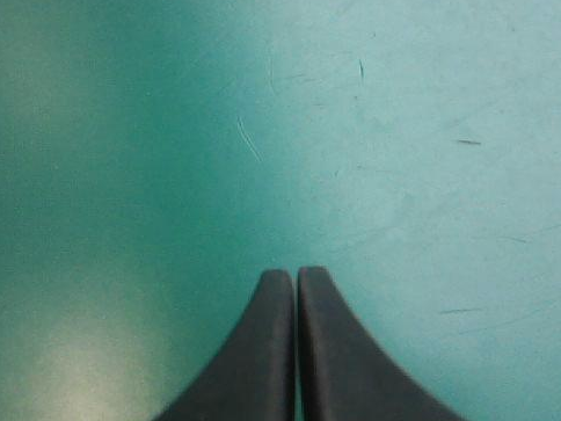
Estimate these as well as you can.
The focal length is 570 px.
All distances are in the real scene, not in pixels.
Euclidean the spot at 392,200–the spot at 176,116: 9 cm.
Euclidean the spot at 194,292–the spot at 508,346: 12 cm.
Euclidean the spot at 27,260–the spot at 88,207: 3 cm.
depth to the spot at 176,116: 23 cm.
